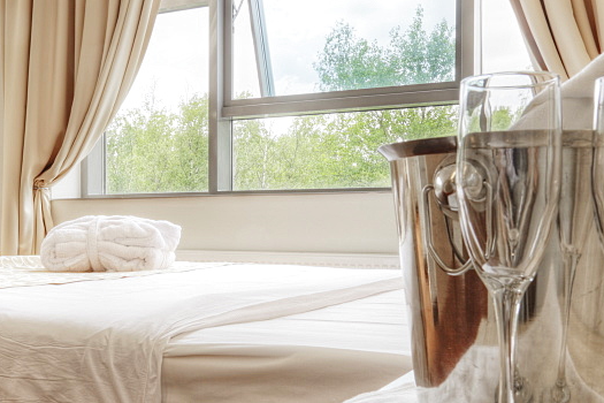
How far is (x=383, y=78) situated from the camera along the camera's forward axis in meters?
3.52

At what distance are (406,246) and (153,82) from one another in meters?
3.54

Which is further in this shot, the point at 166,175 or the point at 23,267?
the point at 166,175

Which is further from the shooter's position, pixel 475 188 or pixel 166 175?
pixel 166 175

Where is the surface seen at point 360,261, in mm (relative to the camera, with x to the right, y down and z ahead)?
(241, 257, 3191)

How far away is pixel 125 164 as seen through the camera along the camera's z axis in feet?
12.9

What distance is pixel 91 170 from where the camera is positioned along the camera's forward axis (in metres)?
3.98

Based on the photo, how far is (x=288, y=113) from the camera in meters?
3.64

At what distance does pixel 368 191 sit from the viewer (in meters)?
3.31

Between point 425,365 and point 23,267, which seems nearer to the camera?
point 425,365

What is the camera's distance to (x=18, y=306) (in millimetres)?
1304

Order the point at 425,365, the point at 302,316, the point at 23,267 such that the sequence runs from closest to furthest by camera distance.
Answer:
the point at 425,365
the point at 302,316
the point at 23,267

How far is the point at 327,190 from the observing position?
3446 millimetres

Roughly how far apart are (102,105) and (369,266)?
4.94 ft

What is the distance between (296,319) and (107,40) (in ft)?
8.59

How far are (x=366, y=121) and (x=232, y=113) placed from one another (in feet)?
2.13

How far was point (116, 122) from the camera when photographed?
398cm

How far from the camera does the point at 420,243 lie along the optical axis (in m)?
0.56

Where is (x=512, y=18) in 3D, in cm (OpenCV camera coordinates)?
(87, -76, 339)

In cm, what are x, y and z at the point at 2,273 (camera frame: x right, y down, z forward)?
(-89, 21, 212)

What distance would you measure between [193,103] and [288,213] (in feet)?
2.78

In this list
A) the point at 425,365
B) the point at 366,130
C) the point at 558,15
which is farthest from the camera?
the point at 366,130

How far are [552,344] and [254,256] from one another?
116 inches
